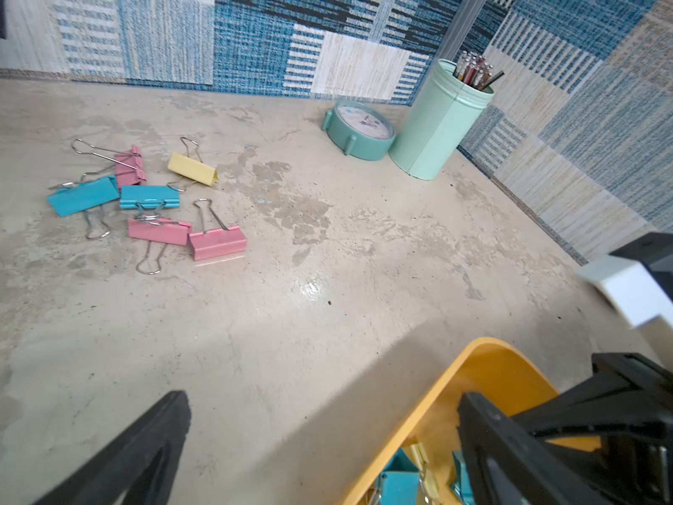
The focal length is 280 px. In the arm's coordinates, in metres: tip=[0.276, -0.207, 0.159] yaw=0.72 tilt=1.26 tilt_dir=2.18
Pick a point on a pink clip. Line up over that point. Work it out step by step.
Pink clip: pixel (172, 232)
Going straight down, the gripper lands at: (260, 473)
Error right in the image: about -0.113 m
Error up in the image: about 0.167 m
Image right, in the arm's axes = (cos(yaw), sin(yaw)) = (cos(0.72), sin(0.72)) = (0.752, 0.659)
Image up, in the arm's axes = (-sin(yaw), cos(yaw)) = (-0.659, 0.752)
Move = error right * image right + error up * image up = -0.113 * (0.752, 0.659) + 0.167 * (-0.659, 0.752) = (-0.195, 0.051) m
Goal = tip + move = (0.276, -0.207) + (-0.195, 0.051) = (0.081, -0.156) m
Distance to move = sqrt((-0.195)^2 + 0.051^2) = 0.202 m
Lined up to begin with (within 0.02 m)? 0.202 >= 0.02, so no
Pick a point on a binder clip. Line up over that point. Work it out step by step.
Binder clip: pixel (223, 240)
Going straight down, the gripper lands at: (260, 473)
Error right in the image: about -0.067 m
Error up in the image: about 0.169 m
Image right, in the arm's axes = (cos(yaw), sin(yaw)) = (cos(0.72), sin(0.72)) = (0.752, 0.659)
Image up, in the arm's axes = (-sin(yaw), cos(yaw)) = (-0.659, 0.752)
Move = error right * image right + error up * image up = -0.067 * (0.752, 0.659) + 0.169 * (-0.659, 0.752) = (-0.162, 0.083) m
Goal = tip + move = (0.276, -0.207) + (-0.162, 0.083) = (0.114, -0.124) m
Distance to move = sqrt((-0.162)^2 + 0.083^2) = 0.182 m
Lined up to begin with (within 0.02 m)? 0.182 >= 0.02, so no
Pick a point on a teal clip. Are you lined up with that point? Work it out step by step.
Teal clip: pixel (77, 197)
Going straight down, the gripper lands at: (260, 473)
Error right in the image: about -0.199 m
Error up in the image: about 0.180 m
Image right, in the arm's axes = (cos(yaw), sin(yaw)) = (cos(0.72), sin(0.72)) = (0.752, 0.659)
Image up, in the arm's axes = (-sin(yaw), cos(yaw)) = (-0.659, 0.752)
Move = error right * image right + error up * image up = -0.199 * (0.752, 0.659) + 0.180 * (-0.659, 0.752) = (-0.268, 0.004) m
Goal = tip + move = (0.276, -0.207) + (-0.268, 0.004) = (0.008, -0.203) m
Distance to move = sqrt((-0.268)^2 + 0.004^2) = 0.268 m
Lined up (within 0.02 m)? 0.268 >= 0.02, so no
